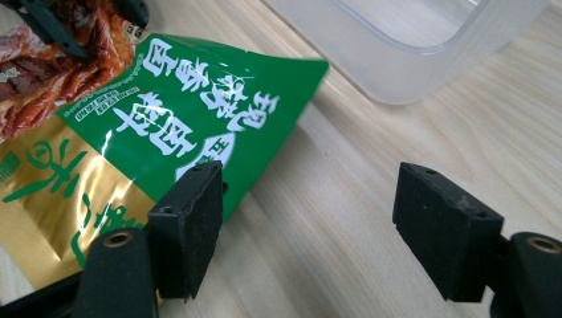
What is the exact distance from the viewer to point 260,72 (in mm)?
160

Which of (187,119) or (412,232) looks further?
(187,119)

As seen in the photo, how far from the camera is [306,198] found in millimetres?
152

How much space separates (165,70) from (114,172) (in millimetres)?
66

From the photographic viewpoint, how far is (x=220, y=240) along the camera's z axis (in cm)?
14.2

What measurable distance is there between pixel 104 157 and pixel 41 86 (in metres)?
0.081

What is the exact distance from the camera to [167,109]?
0.156 meters

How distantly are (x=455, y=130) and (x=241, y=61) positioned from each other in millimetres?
131

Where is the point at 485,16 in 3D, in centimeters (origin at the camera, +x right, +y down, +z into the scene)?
(8.9, -6.2, 12.5)

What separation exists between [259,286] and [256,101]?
0.302 feet

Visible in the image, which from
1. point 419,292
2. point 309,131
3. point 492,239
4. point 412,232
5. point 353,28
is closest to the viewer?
point 492,239

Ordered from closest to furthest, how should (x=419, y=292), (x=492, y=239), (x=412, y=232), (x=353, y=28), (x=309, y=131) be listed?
(x=492, y=239), (x=412, y=232), (x=419, y=292), (x=353, y=28), (x=309, y=131)

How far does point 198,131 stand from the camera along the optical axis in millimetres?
151

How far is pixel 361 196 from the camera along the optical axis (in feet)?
0.495

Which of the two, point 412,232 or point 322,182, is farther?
point 322,182

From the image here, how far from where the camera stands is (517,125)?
0.169 metres

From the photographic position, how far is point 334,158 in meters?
0.162

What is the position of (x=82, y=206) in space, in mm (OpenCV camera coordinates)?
(-95, 23, 138)

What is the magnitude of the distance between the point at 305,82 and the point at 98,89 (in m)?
0.122

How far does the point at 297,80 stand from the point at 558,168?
150mm

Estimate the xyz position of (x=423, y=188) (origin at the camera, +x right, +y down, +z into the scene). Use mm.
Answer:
(41, 8, 82)

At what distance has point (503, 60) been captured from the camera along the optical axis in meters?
0.195
